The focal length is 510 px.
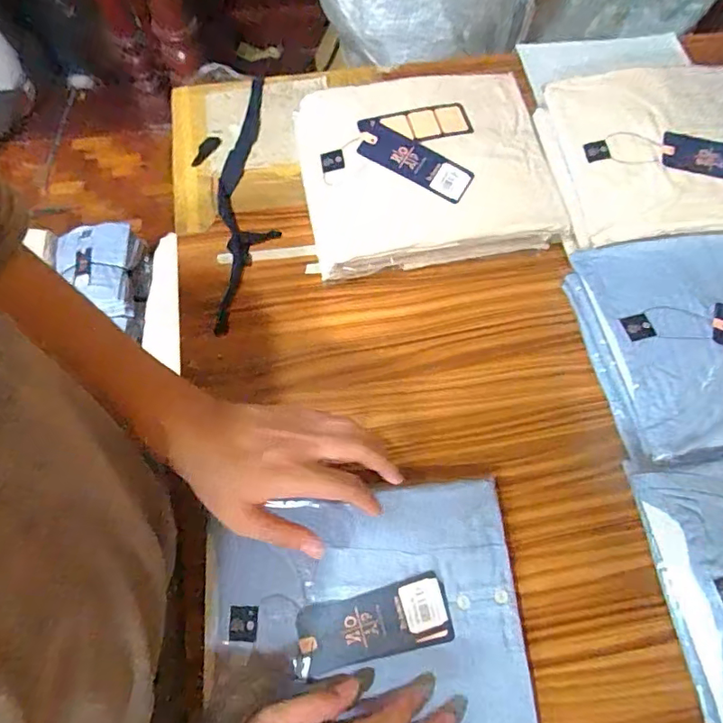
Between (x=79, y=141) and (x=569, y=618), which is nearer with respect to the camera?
(x=569, y=618)

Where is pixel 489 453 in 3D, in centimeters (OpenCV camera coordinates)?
(12.2, 8.7, 48.2)

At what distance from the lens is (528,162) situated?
54.1cm

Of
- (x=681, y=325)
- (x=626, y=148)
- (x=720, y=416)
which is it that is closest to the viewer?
(x=720, y=416)

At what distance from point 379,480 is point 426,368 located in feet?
0.444

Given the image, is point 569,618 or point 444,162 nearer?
point 569,618

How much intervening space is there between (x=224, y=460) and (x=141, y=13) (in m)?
1.500

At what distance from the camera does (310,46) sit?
1.688 meters

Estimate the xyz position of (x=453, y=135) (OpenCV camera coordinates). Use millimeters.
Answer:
(97, -236, 532)

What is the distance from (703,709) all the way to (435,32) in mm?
1332

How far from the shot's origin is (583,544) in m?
0.451

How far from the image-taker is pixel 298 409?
0.416m

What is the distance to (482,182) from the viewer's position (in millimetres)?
516

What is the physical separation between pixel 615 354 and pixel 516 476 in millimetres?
141

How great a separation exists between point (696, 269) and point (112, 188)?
166.1 centimetres

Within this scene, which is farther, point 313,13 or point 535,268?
point 313,13

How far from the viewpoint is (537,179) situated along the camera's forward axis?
53.8 centimetres

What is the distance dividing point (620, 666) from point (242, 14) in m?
2.013

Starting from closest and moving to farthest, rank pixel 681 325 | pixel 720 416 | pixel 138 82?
pixel 720 416
pixel 681 325
pixel 138 82

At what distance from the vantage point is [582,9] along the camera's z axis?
44.72 inches

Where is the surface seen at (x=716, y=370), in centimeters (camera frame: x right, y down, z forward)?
(29.7, 0.8, 42.6)

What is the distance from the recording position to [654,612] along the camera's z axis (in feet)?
1.414

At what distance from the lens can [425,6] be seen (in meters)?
1.182
